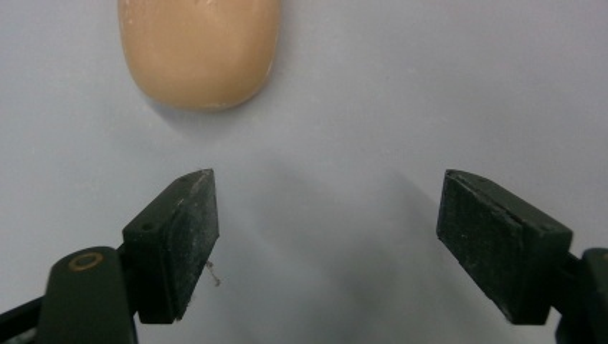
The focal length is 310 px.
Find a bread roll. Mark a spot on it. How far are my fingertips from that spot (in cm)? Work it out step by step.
Where the fingertips would meet: pixel (328, 189), depth ≈ 11.2 cm
Bread roll: pixel (200, 49), depth ≈ 10.2 cm
Ahead = object depth − fingertip depth = 10.2 − 11.2 = -1.0 cm
Right of the fingertips ≈ -4.3 cm
Down from the fingertips ≈ -4.7 cm
Straight-line distance = √(ahead² + right² + down²) = √((-1.0)² + (-4.3)² + (-4.7)²) = 6.4 cm
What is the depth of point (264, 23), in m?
0.105
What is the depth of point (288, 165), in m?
0.118
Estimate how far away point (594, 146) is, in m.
0.112
